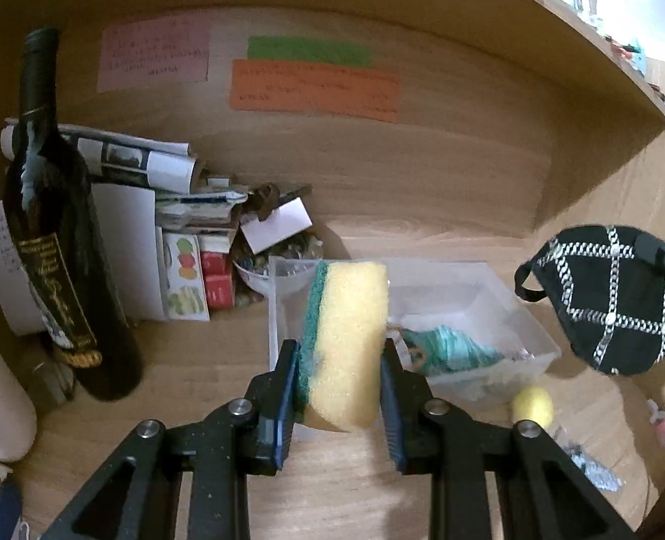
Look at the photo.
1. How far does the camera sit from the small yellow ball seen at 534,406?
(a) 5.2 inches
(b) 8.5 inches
(b) 8.5 inches
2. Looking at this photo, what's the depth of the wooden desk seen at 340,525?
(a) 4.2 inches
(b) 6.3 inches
(b) 6.3 inches
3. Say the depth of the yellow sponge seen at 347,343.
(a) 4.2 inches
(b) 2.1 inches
(a) 4.2 inches
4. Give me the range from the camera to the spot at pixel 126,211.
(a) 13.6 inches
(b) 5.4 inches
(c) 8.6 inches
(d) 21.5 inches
(c) 8.6 inches
